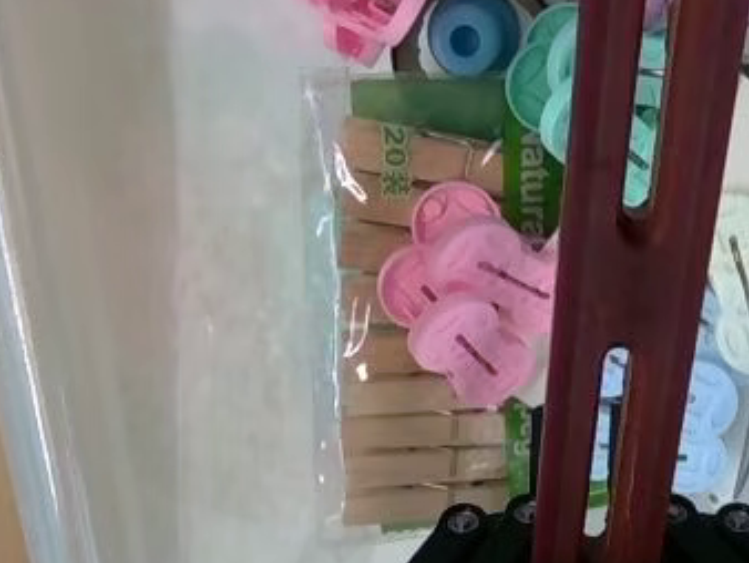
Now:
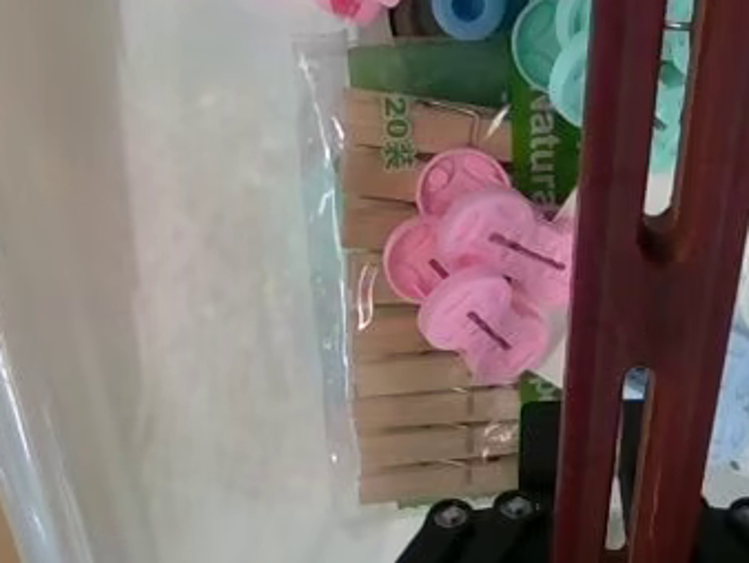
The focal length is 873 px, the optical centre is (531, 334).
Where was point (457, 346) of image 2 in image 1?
[444, 369]
